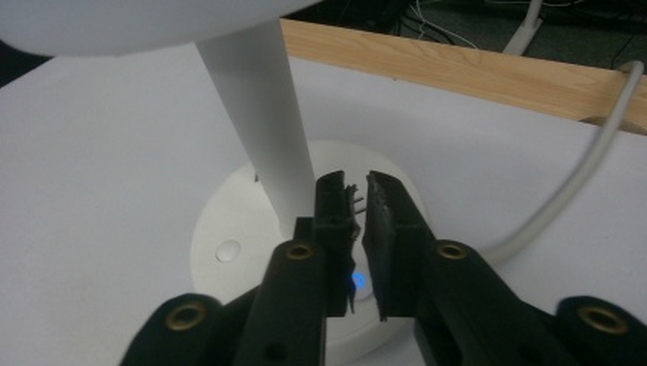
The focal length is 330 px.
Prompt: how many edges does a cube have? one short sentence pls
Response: A cube has 12 edges.

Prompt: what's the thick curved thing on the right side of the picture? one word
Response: Cable.

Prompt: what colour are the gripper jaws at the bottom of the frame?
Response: The gripper jaws are black.

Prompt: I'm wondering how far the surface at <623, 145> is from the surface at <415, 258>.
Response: Around 20.7 cm.

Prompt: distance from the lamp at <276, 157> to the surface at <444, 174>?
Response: Around 12.5 cm.

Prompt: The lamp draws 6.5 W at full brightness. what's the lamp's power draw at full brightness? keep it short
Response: 6.5 W.

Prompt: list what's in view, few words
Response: Lamp, gripper jaws, cables, white tabletop, wooden edge.

